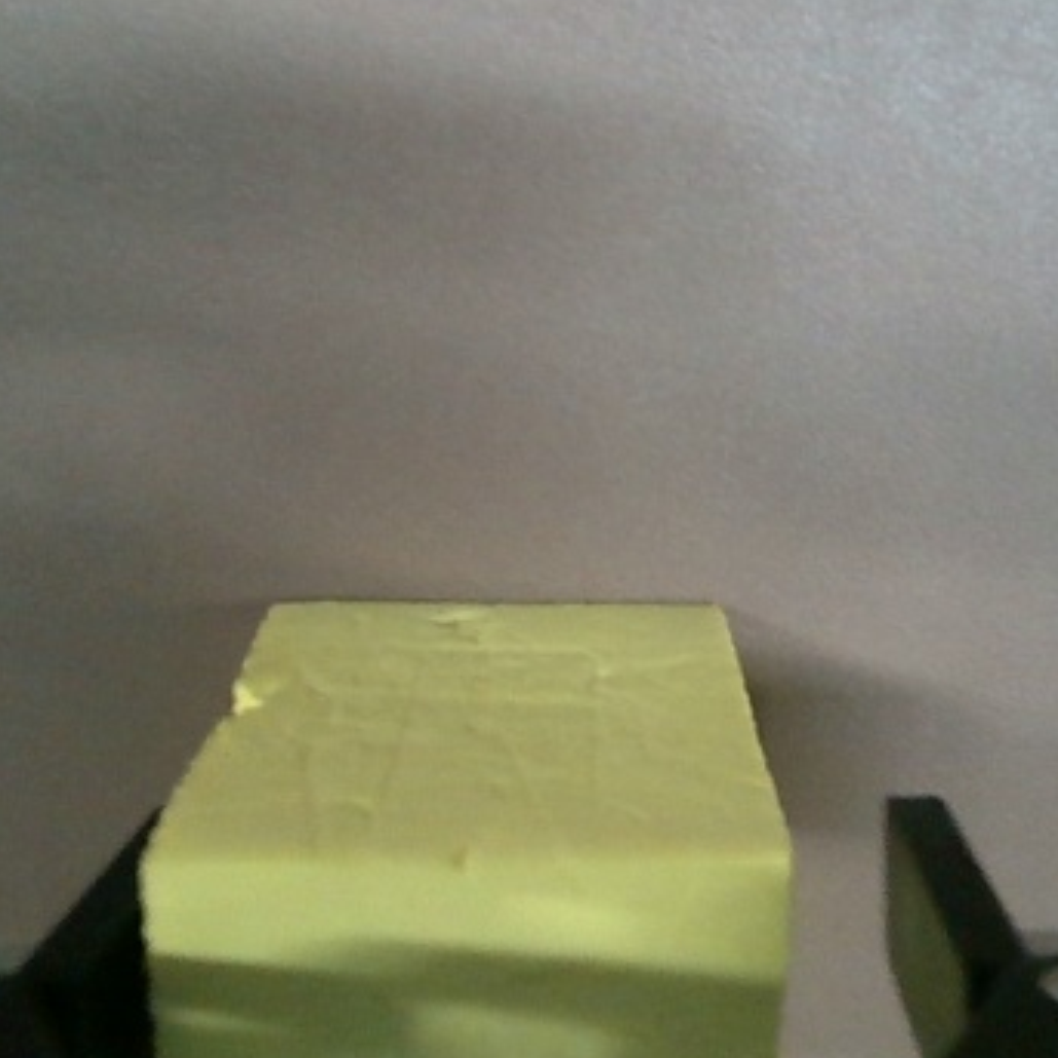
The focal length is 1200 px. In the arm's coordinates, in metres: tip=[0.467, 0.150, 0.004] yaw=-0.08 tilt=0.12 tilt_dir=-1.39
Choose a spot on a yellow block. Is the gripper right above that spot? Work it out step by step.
Yellow block: at (464, 859)
Going straight down, the gripper lands at: (555, 821)
Gap right in the image ≈ -0.007 m
Gap up in the image ≈ 0.028 m (measured parallel to the ground, though from here the point appears below the landing spot)
Image right, in the arm's axes = (cos(yaw), sin(yaw)) = (cos(-0.08), sin(-0.08)) = (0.997, -0.080)
Image up, in the arm's axes = (-sin(yaw), cos(yaw)) = (0.080, 0.997)
Move = gap right × image right + gap up × image up = -0.007 × (0.997, -0.080) + 0.028 × (0.080, 0.997) = (-0.005, 0.028) m
Target = tip + move = (0.467, 0.150) + (-0.005, 0.028) = (0.462, 0.178) m
Distance to move = √((-0.005)² + 0.028²) = 0.028 m
Lined up (within 0.02 m)? 0.028 ≥ 0.02, so no
